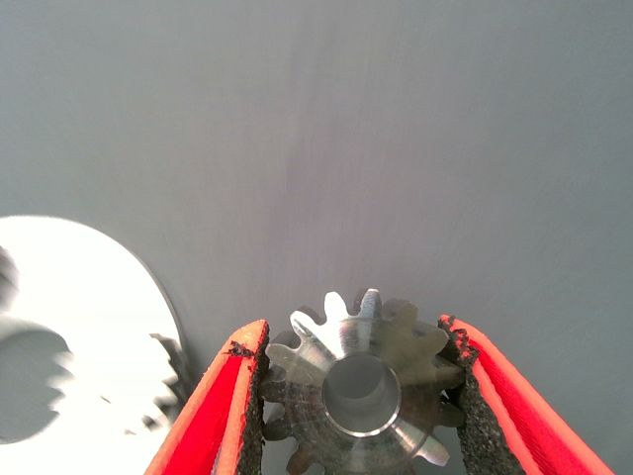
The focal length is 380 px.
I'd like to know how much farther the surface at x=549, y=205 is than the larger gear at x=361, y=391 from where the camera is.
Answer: 0.123 m.
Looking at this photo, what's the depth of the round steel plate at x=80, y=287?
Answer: 0.168 m.
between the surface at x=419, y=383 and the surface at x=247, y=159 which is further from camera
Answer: The surface at x=247, y=159.
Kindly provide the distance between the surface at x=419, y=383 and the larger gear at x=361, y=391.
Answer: 0.012 m.
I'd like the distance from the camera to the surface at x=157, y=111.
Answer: 0.194 m.
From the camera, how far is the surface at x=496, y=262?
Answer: 0.195 m.
